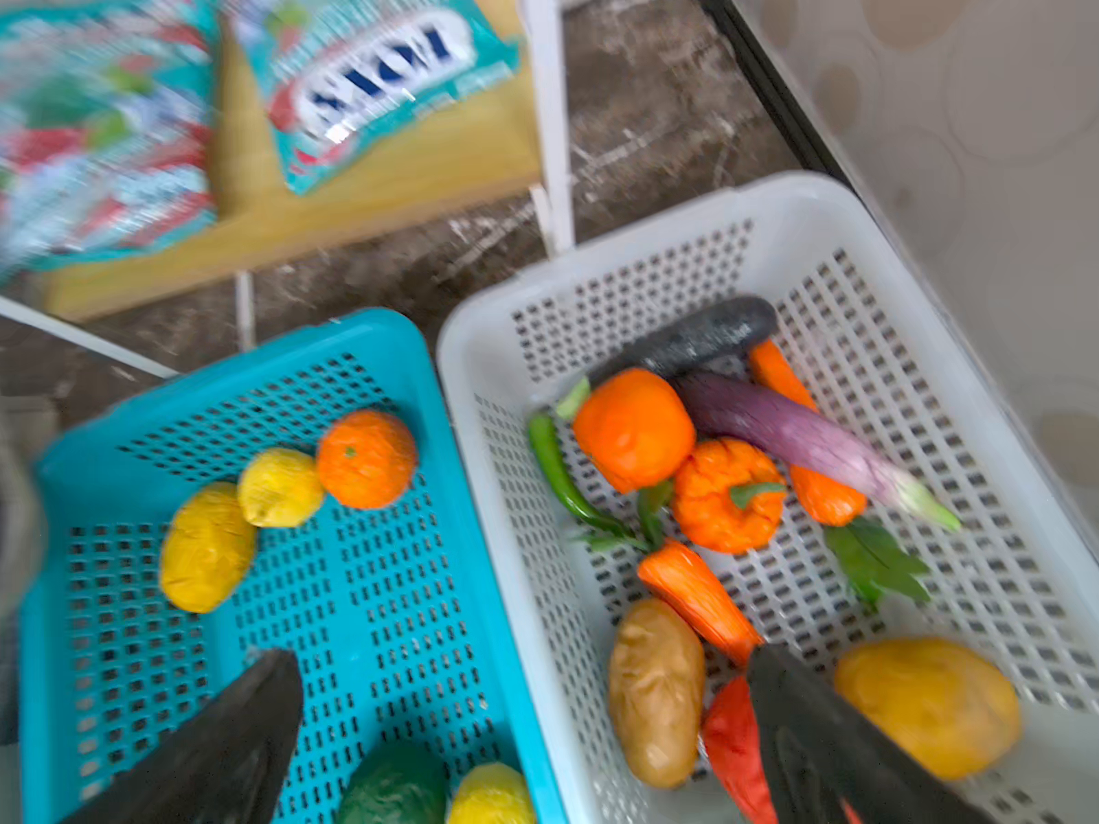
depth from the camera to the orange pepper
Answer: Depth: 28.2cm.
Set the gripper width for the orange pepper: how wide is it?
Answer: I'd put it at 6.6cm.
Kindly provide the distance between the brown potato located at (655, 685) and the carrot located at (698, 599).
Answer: The distance is about 6.0cm.
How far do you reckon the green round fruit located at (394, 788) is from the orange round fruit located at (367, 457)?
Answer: 18.3cm
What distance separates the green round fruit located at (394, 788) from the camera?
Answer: 26.3cm from the camera.
